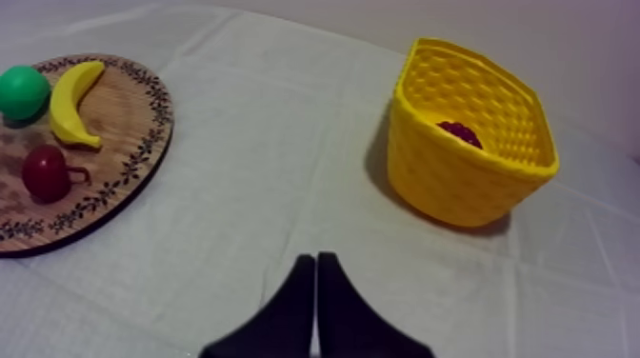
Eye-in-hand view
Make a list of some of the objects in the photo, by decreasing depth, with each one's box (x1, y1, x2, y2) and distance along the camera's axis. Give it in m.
round wooden board: [0, 54, 173, 256], 0.356 m
yellow basket: [388, 39, 559, 227], 0.309 m
yellow toy banana: [50, 61, 105, 149], 0.290 m
red toy cherry: [22, 145, 90, 203], 0.239 m

